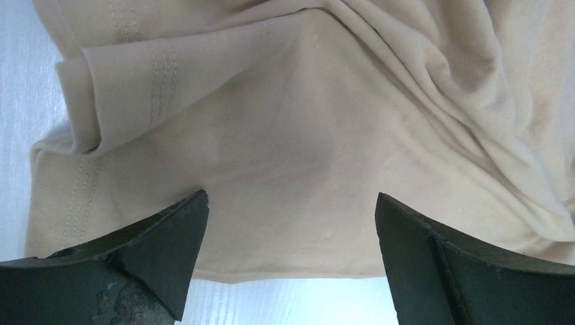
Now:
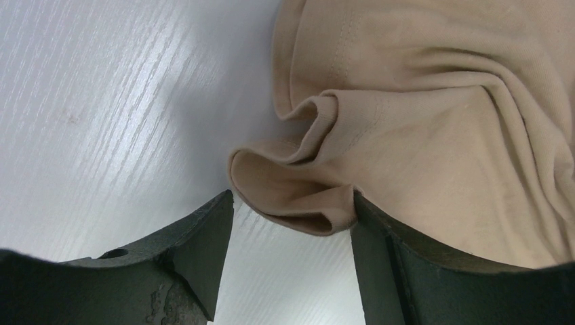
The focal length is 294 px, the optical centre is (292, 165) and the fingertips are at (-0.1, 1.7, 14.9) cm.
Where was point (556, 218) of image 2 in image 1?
[459, 124]
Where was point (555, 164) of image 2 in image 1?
[428, 68]
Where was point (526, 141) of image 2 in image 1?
[390, 52]
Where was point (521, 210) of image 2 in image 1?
[422, 127]
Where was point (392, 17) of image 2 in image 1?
out of view
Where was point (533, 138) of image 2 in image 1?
[393, 47]
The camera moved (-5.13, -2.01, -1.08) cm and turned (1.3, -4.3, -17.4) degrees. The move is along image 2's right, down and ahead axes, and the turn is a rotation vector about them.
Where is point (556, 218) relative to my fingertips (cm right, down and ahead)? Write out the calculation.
Same point in image 1: (459, 124)
Lens distortion: small
With the camera's turn undone = (459, 124) rotated by (-1.3, 4.3, 17.4) degrees = (493, 186)
Parallax in x = 493 - 556 = -63 px
Pixels from centre = 493 - 292 = 201 px
Depth = (focal length × move right - pixels from centre × move ahead) / parallax = (294 × (-5.13) - 201 × (-1.08)) / (-63) = (-1508.22 - (-217.08)) / (-63) = -1291.14 / (-63) = 20.5 cm
Right of the camera ≈ 18.7 cm
Down from the camera ≈ 3.8 cm
From the fingertips = (right, down, depth) - fingertips = (18.7, 3.8, 20.5) - (-0.1, 1.7, 14.9) = (18.8, 2.1, 5.6) cm
Between the fingers? no
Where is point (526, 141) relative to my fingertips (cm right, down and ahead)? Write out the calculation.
Same point in image 1: (390, 52)
Lens distortion: small
With the camera's turn undone = (390, 52) rotated by (-1.3, 4.3, 17.4) degrees = (444, 95)
Parallax in x = 444 - 526 = -82 px
Pixels from centre = 444 - 292 = 152 px
Depth = (focal length × move right - pixels from centre × move ahead) / parallax = (294 × (-5.13) - 152 × (-1.08)) / (-82) = (-1508.22 - (-164.16)) / (-82) = -1344.06 / (-82) = 16.4 cm
Right of the camera ≈ 13.2 cm
Down from the camera ≈ -1.4 cm
From the fingertips = (right, down, depth) - fingertips = (13.2, -1.4, 16.4) - (-0.1, 1.7, 14.9) = (13.3, -3.1, 1.5) cm
Between the fingers? no
